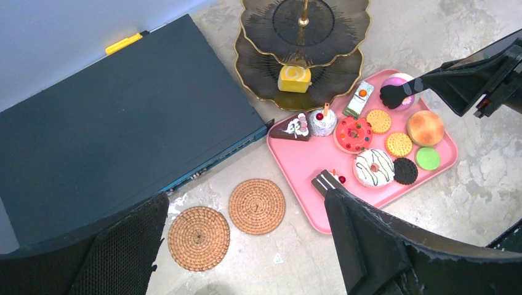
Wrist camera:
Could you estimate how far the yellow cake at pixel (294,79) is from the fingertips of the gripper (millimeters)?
372 mm
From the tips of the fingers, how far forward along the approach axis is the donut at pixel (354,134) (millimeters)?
257 mm
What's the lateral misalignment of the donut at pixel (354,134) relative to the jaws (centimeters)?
16.8 cm right
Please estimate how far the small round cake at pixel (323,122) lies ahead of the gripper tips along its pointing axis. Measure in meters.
0.273 m
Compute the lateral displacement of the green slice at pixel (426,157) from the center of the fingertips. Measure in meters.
0.303 m right
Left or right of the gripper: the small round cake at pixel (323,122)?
right
